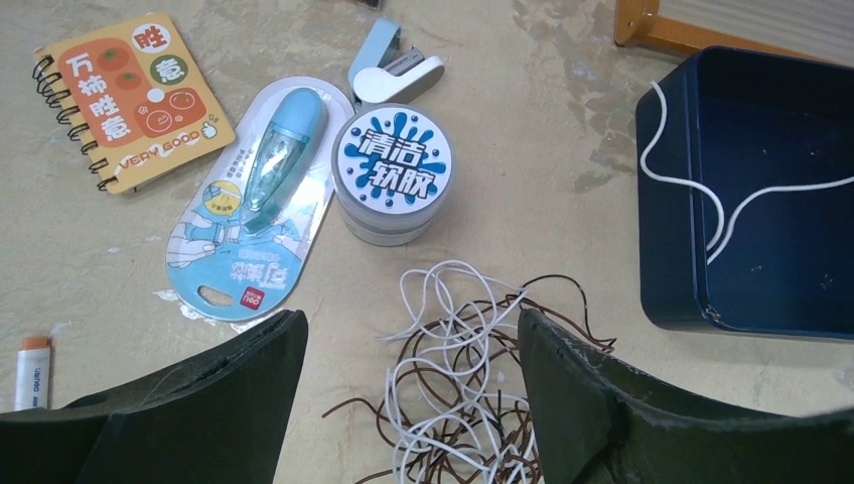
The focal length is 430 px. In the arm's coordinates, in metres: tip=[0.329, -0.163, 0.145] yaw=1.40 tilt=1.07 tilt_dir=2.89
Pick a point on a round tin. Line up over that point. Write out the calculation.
Round tin: pixel (393, 156)
Where the gripper would land: (389, 333)
Error right in the picture ~ -0.005 m
Error up in the picture ~ 0.086 m
Picture right, in the arm's axes = (cos(yaw), sin(yaw)) = (cos(1.40), sin(1.40)) = (0.170, 0.985)
Picture up, in the arm's axes = (-sin(yaw), cos(yaw)) = (-0.985, 0.170)
Move = error right * picture right + error up * picture up = -0.005 * (0.170, 0.985) + 0.086 * (-0.985, 0.170) = (-0.086, 0.010) m
Target = tip + move = (0.329, -0.163) + (-0.086, 0.010) = (0.243, -0.153) m
Distance to move = sqrt((-0.086)**2 + 0.010**2) = 0.087 m
Already lined up (within 0.02 m)? 0.087 >= 0.02, so no
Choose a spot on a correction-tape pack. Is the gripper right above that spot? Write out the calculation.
Correction-tape pack: pixel (244, 232)
Where the gripper would land: (389, 333)
Error right in the picture ~ -0.093 m
Error up in the picture ~ 0.061 m
Picture right, in the arm's axes = (cos(yaw), sin(yaw)) = (cos(1.40), sin(1.40)) = (0.170, 0.985)
Picture up, in the arm's axes = (-sin(yaw), cos(yaw)) = (-0.985, 0.170)
Move = error right * picture right + error up * picture up = -0.093 * (0.170, 0.985) + 0.061 * (-0.985, 0.170) = (-0.076, -0.081) m
Target = tip + move = (0.329, -0.163) + (-0.076, -0.081) = (0.253, -0.244) m
Distance to move = sqrt((-0.076)**2 + (-0.081)**2) = 0.111 m
Lined up (within 0.02 m)? 0.111 >= 0.02, so no
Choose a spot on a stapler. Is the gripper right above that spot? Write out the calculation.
Stapler: pixel (390, 80)
Where the gripper would land: (389, 333)
Error right in the picture ~ -0.006 m
Error up in the picture ~ 0.157 m
Picture right, in the arm's axes = (cos(yaw), sin(yaw)) = (cos(1.40), sin(1.40)) = (0.170, 0.985)
Picture up, in the arm's axes = (-sin(yaw), cos(yaw)) = (-0.985, 0.170)
Move = error right * picture right + error up * picture up = -0.006 * (0.170, 0.985) + 0.157 * (-0.985, 0.170) = (-0.156, 0.021) m
Target = tip + move = (0.329, -0.163) + (-0.156, 0.021) = (0.173, -0.142) m
Distance to move = sqrt((-0.156)**2 + 0.021**2) = 0.157 m
Lined up (within 0.02 m)? 0.157 >= 0.02, so no
